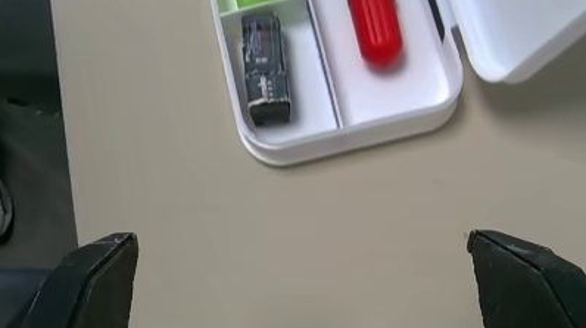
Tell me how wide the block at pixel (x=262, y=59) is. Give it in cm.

1.7cm.

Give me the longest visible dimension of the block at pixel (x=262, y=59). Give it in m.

0.046m.

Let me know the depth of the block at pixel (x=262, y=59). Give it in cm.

22.7cm.

